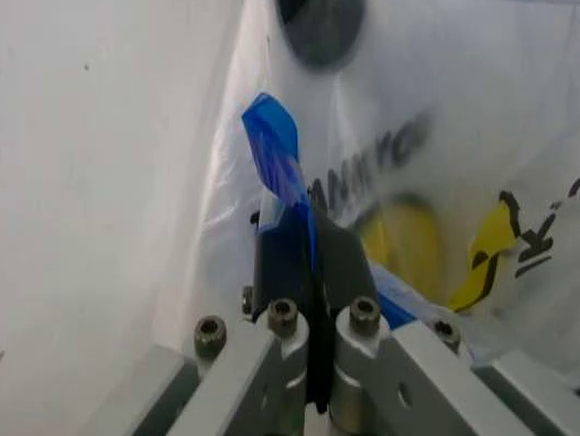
I'm trying to figure out how much farther back pixel (346, 23) is than pixel (79, 82). Any idea?
Approximately 31 mm.
Which is further off, the bag @ (437, 163) or pixel (273, 287)?
The bag @ (437, 163).
Determine whether pixel (86, 1) is located at a distance greater than 300 mm from the camera. Reply YES or NO.
NO.
Which has the lower depth value, pixel (389, 366) or pixel (12, 6)?
Pixel (389, 366).
distance from camera to pixel (206, 72)?
Approximately 213 mm.
Quick check: how far is pixel (12, 6) from the bag @ (437, 163)?
Approximately 273 mm.
